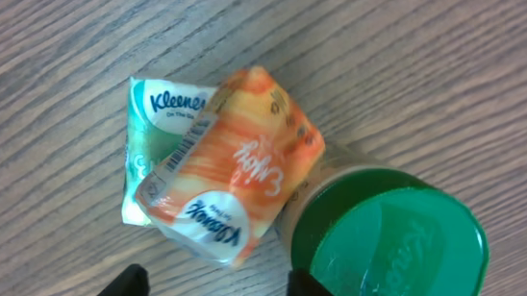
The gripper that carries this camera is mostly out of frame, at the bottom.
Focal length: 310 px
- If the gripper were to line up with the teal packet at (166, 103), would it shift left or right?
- The side of the gripper that the teal packet at (166, 103) is on is the left.
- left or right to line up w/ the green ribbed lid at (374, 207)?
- Aligning the TCP with the green ribbed lid at (374, 207) requires a shift to the right.
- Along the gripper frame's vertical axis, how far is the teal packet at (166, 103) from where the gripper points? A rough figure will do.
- In gripper coordinates, the vertical correction needed to align with the teal packet at (166, 103) is 4 cm up.
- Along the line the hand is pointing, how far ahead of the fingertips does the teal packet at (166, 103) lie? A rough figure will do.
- Along the gripper's pointing direction, the teal packet at (166, 103) lies ahead of the fingertips by 7 cm.
